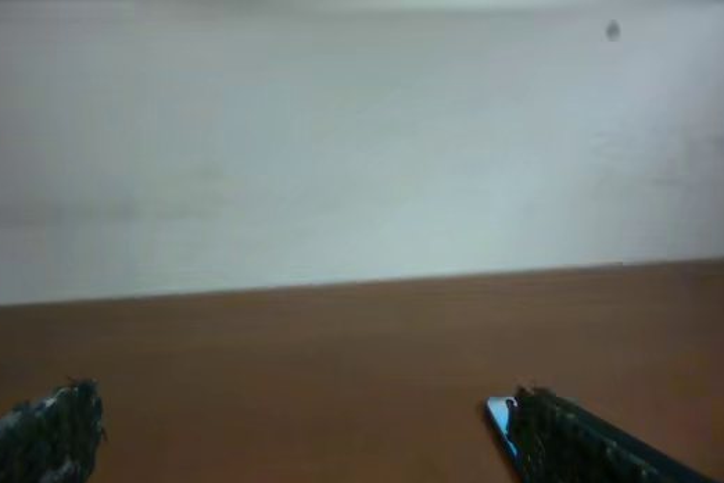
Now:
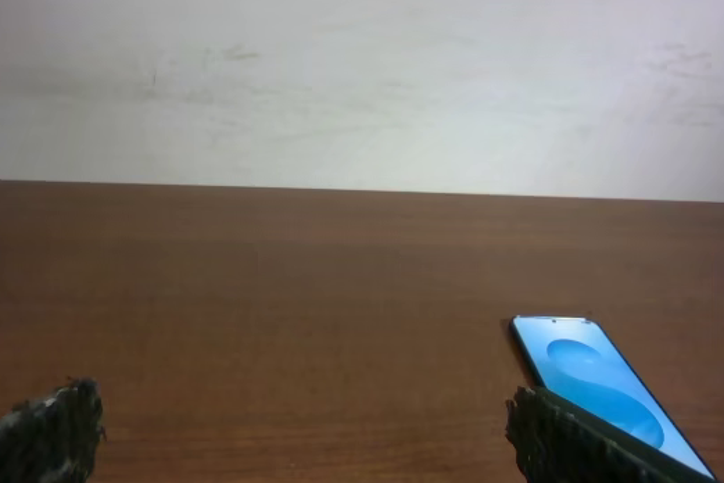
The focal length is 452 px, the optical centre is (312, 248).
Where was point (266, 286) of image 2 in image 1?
[248, 391]
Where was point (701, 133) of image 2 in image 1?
[635, 203]
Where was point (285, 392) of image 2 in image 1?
out of view
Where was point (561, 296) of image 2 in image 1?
[531, 372]
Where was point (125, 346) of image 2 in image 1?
[109, 470]
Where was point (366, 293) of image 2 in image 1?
[345, 389]
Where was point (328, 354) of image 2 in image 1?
[311, 458]
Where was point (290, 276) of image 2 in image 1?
[271, 379]
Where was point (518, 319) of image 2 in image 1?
[491, 401]
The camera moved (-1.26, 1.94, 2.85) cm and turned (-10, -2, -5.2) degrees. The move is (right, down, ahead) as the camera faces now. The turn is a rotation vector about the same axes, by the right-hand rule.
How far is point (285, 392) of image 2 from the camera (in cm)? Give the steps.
Match in image 1: out of view, so can't triangulate
Depth by eye ≈ 31.8 cm
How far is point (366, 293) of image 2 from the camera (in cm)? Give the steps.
Match in image 1: (345, 389)
Lens distortion: small
Corrected for the turn = (345, 389) rotated by (10, 2, 5.2) degrees = (350, 309)
Shift in x = 350 - 366 = -16 px
Pixels from centre = 350 - 312 = 38 px
Depth = (focal length · move right - pixels from centre · move ahead) / shift = (452 · (-1.26) - 38 · 2.85) / (-16) = (-569.52 - 108.3) / (-16) = -677.82 / (-16) = 42.4 cm
